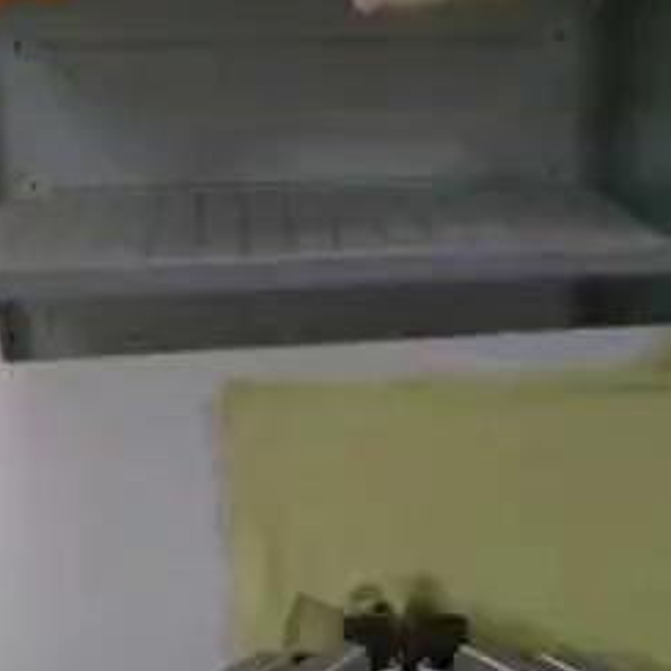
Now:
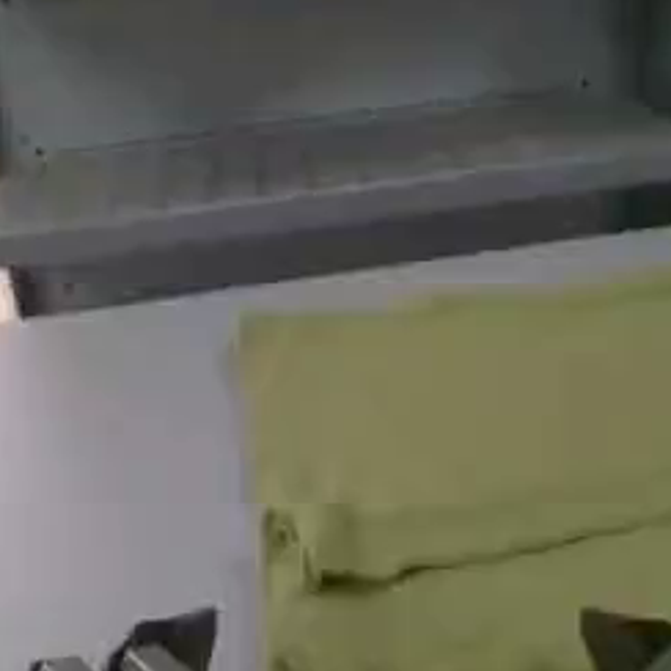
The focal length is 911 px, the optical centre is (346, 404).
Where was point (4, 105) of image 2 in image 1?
[4, 143]
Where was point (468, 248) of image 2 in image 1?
[435, 316]
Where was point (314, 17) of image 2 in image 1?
[307, 89]
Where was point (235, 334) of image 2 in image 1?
[219, 395]
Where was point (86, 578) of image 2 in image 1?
[78, 605]
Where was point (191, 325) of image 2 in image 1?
[175, 384]
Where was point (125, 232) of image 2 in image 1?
[112, 277]
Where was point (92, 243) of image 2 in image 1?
[80, 285]
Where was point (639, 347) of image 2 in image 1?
[565, 440]
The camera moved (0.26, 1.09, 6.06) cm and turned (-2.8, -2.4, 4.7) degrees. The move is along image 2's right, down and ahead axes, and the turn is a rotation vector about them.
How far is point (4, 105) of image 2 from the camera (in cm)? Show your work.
Match in image 1: (4, 143)
Lens distortion: small
With the camera's turn undone = (4, 143) rotated by (2.8, 2.4, -4.7) degrees = (20, 126)
Parallax in y = 126 - 105 = 21 px
Pixels from centre = 126 - 404 = -278 px
Depth = (focal length * move down - pixels from centre * move ahead) / parallax = (911 * 1.09 - (-278) * 6.06) / 21 = (992.99 - (-1684.68)) / 21 = 2677.67 / 21 = 127.5 cm
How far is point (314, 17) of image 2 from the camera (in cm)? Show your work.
Match in image 1: (307, 89)
Lens distortion: small
With the camera's turn undone = (307, 89) rotated by (2.8, 2.4, -4.7) degrees = (317, 42)
Parallax in y = 42 - 17 = 25 px
Pixels from centre = 42 - 404 = -362 px
Depth = (focal length * move down - pixels from centre * move ahead) / parallax = (911 * 1.09 - (-362) * 6.06) / 25 = (992.99 - (-2193.72)) / 25 = 3186.71 / 25 = 127.5 cm
